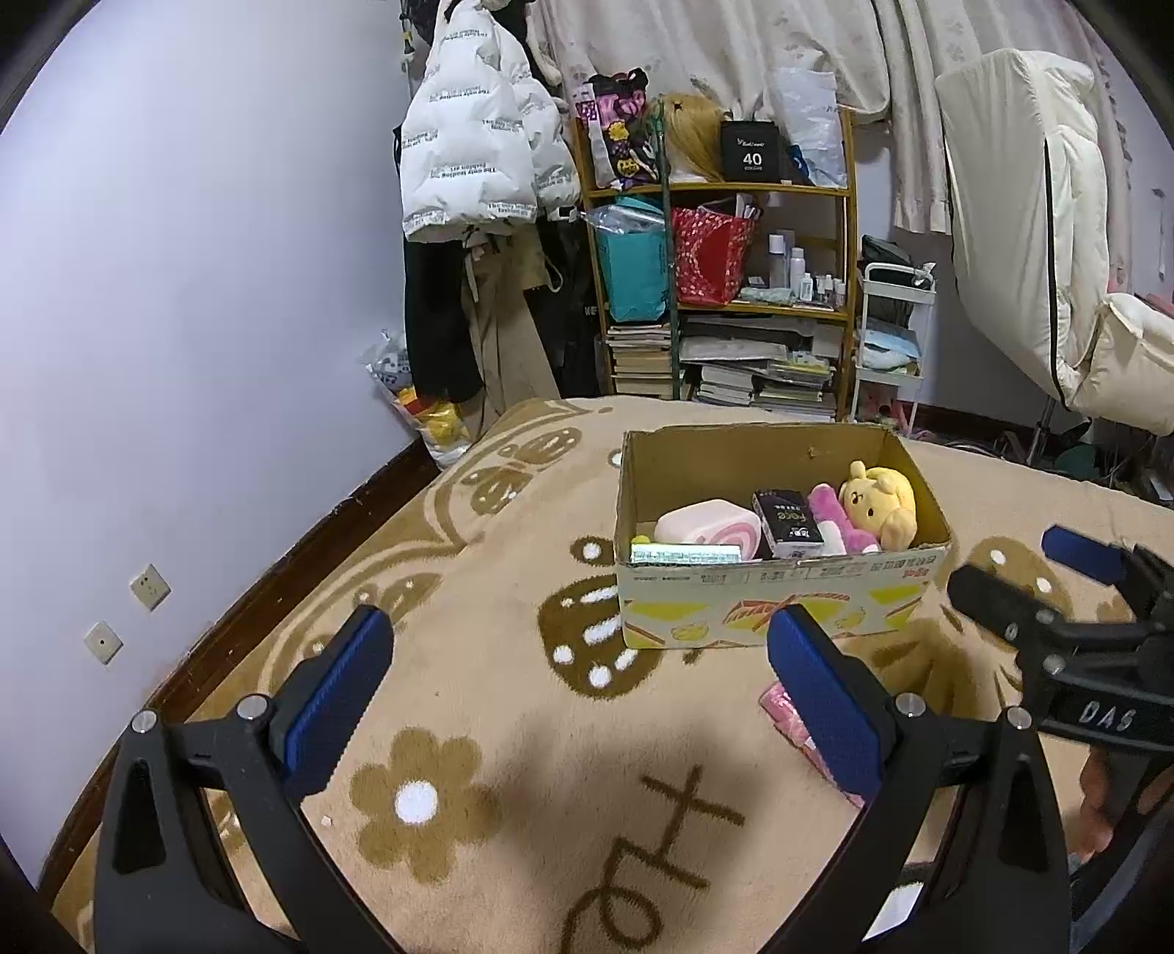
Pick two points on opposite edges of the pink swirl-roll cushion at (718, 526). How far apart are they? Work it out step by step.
Actual span ~ 8.4 cm
Edge pixels: (661, 515), (760, 535)
Apparent span = sqrt((760 - 661)**2 + (535 - 515)**2) = 101 px
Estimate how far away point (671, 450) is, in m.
0.381
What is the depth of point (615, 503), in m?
0.471
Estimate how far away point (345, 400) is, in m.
1.145
